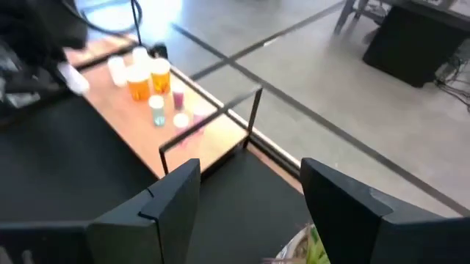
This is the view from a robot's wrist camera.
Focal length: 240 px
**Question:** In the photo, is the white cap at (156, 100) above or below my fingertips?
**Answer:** Above

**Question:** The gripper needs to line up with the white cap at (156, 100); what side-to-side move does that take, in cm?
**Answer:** Left 15.9 centimeters

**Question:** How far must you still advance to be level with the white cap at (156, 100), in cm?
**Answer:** Approx. 35.4 centimeters

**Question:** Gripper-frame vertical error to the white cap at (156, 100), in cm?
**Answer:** Down 5.1 centimeters

